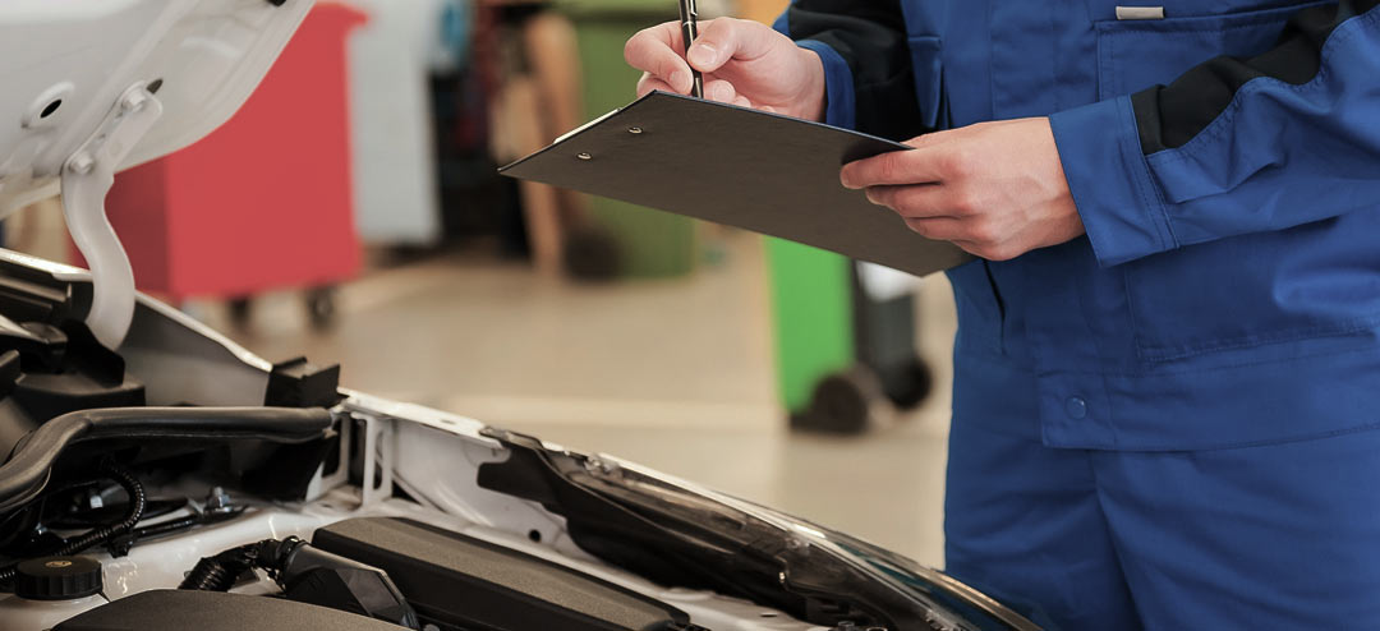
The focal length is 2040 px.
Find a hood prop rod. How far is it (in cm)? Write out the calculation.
Pixel: (92, 217)
Opposite edges: (99, 339), (128, 87)
Apparent size = √((128 - 99)² + (339 - 87)²) = 254 px
True size ≈ 17.6 cm
Depth = focal length · true size / apparent size = 2040 · 17.6 / 254 = 141.4 cm
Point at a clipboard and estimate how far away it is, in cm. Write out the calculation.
Pixel: (739, 174)
Opposite edges: (498, 170), (970, 257)
Apparent size = √((970 - 498)² + (257 - 170)²) = 480 px
True size ≈ 31.5 cm
Depth = focal length · true size / apparent size = 2040 · 31.5 / 480 = 133.9 cm
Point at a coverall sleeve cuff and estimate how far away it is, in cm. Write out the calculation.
Pixel: (1111, 182)
Opposite edges: (1084, 106), (1140, 257)
Apparent size = √((1140 - 1084)² + (257 - 106)²) = 161 px
True size ≈ 10.1 cm
Depth = focal length · true size / apparent size = 2040 · 10.1 / 161 = 128.0 cm
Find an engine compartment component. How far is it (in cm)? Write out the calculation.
Pixel: (58, 579)
Opposite edges: (14, 580), (101, 576)
Apparent size = √((101 - 14)² + (580 - 576)²) = 87 px
True size ≈ 5.4 cm
Depth = focal length · true size / apparent size = 2040 · 5.4 / 87 = 126.6 cm
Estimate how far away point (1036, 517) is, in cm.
145.1
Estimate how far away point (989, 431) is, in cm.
148.2
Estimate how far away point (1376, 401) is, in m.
1.29
